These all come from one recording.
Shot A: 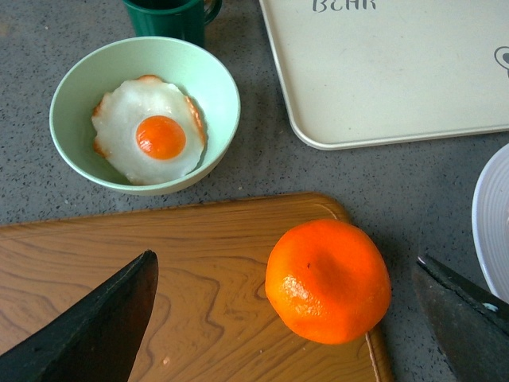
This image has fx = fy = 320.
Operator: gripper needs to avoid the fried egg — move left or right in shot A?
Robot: right
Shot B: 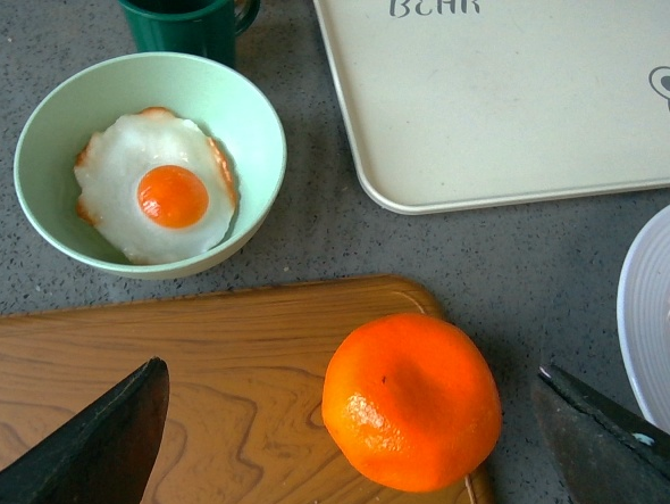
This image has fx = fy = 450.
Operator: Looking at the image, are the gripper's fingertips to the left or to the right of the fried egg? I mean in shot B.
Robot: right
